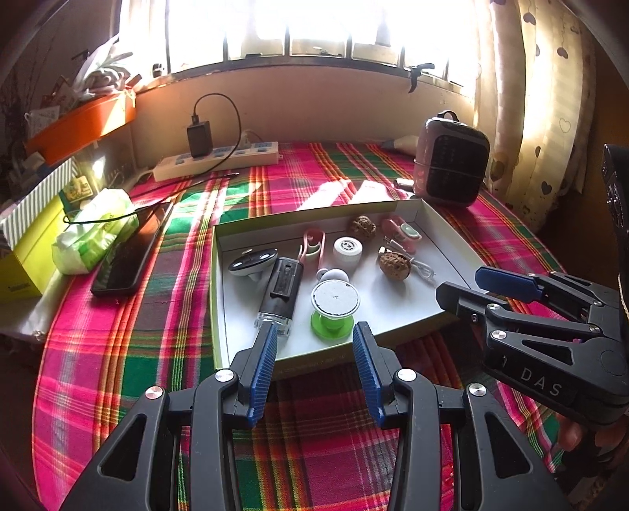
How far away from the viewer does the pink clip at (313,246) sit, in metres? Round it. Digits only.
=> 0.24
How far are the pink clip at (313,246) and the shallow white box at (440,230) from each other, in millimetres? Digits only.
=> 147
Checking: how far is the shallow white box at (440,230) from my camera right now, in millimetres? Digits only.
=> 248
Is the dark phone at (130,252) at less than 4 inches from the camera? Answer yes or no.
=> no
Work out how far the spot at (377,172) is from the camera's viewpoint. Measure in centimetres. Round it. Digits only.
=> 41
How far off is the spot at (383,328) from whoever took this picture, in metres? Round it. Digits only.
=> 0.19
